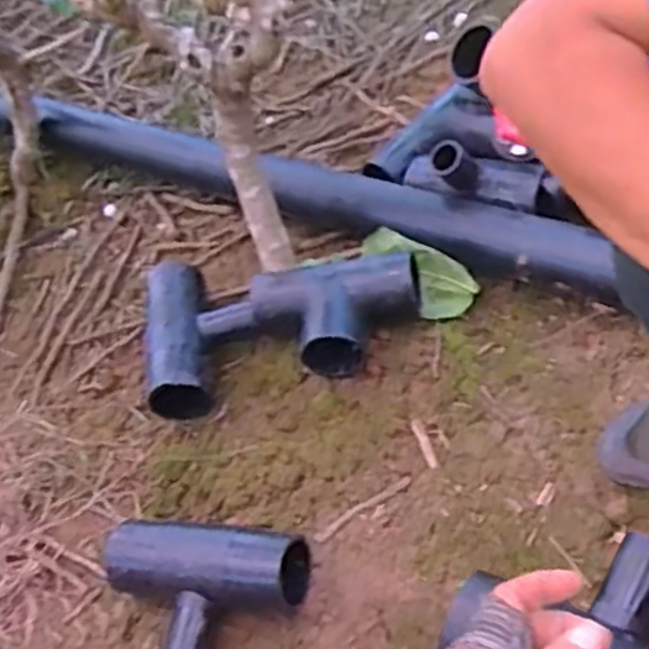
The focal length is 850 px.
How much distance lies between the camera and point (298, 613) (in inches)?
37.98

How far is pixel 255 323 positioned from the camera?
1.22 meters

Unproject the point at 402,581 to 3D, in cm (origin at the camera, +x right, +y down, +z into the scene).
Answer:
(9.0, 29.4, 95.3)

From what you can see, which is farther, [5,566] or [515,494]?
[5,566]

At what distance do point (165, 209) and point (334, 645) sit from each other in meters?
0.91

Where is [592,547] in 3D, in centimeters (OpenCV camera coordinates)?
(30.4, 25.3, 93.6)

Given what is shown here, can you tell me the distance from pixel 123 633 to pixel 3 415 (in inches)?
16.70

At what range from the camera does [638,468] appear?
918 mm

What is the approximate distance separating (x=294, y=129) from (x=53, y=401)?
686mm

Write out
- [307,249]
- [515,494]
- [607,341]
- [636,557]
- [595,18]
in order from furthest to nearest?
1. [307,249]
2. [607,341]
3. [515,494]
4. [636,557]
5. [595,18]

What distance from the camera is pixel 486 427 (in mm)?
1074

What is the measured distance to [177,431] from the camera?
116.7 cm

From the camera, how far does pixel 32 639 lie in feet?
3.42

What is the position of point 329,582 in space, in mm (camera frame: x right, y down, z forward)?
(6, 304, 984)

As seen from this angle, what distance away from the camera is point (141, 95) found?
78.63 inches

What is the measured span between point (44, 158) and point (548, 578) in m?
1.50

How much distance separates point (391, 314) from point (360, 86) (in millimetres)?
685

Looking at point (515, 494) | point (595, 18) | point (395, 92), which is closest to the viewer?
point (595, 18)

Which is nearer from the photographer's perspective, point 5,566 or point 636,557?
point 636,557

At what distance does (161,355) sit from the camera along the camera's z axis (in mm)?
1179

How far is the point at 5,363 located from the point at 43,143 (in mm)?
556

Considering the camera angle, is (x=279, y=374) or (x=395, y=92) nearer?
(x=279, y=374)

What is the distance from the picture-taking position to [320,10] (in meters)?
1.90
